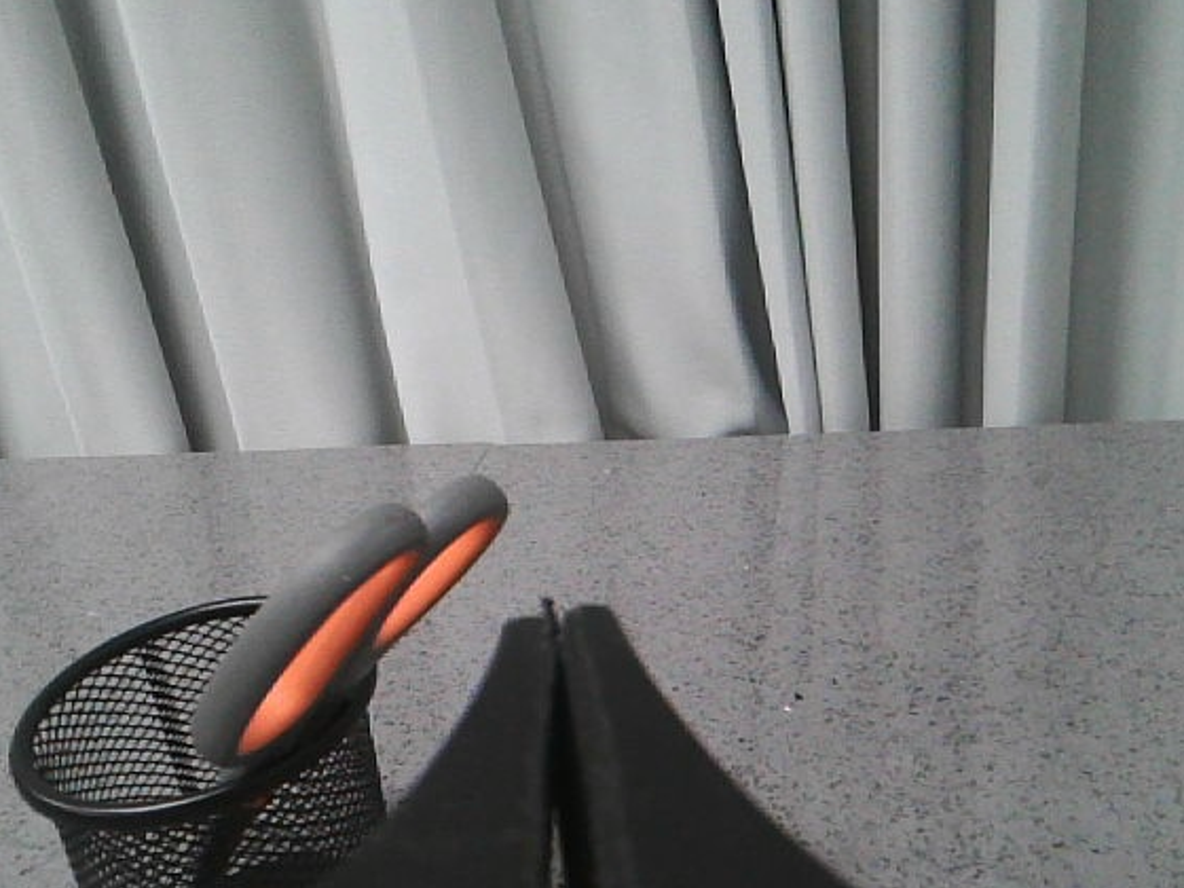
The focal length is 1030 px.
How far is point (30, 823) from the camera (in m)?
0.369
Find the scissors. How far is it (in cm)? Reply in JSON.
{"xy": [316, 637], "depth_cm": 18.8}
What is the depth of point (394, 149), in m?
0.614
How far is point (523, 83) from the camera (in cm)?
61.5
